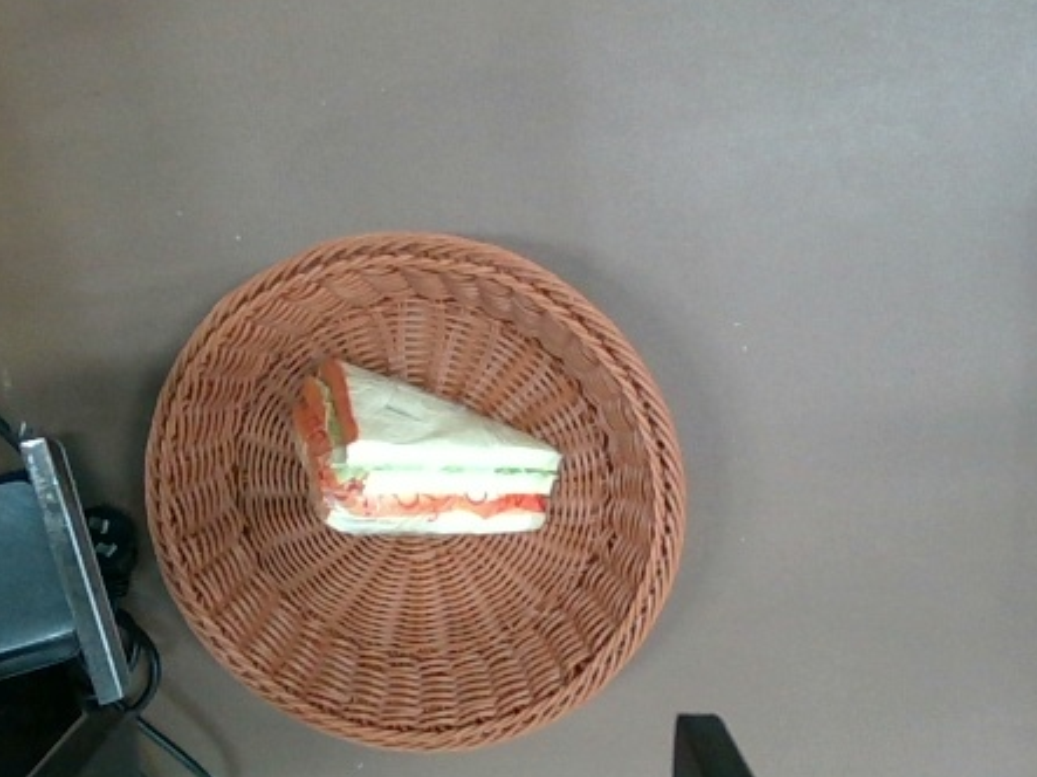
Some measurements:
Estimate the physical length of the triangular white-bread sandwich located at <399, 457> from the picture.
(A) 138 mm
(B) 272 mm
(A)
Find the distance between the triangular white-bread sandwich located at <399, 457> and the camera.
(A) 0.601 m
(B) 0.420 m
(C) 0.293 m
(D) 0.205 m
(B)
